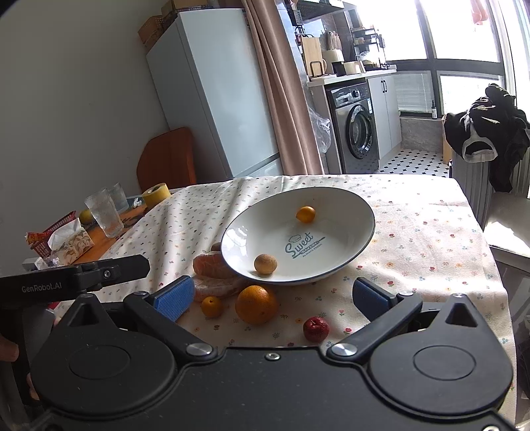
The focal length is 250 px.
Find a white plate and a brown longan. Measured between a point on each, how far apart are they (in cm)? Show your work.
White plate: pixel (348, 232), depth ≈ 32.1 cm
Brown longan: pixel (265, 264), depth ≈ 29.1 cm
Offset across the image ≈ 11.6 cm
Depth offset = 32.1 - 29.1 = 3.0 cm
Straight-line distance = √(offset across the image² + depth offset²) = √(11.6² + 3.0²) = 12.0 cm
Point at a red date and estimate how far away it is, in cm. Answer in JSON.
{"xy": [316, 328], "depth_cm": 20.6}
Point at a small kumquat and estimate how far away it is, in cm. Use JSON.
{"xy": [211, 306], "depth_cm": 26.2}
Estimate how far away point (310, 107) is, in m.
1.388
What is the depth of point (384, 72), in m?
1.877
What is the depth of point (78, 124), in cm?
96.5
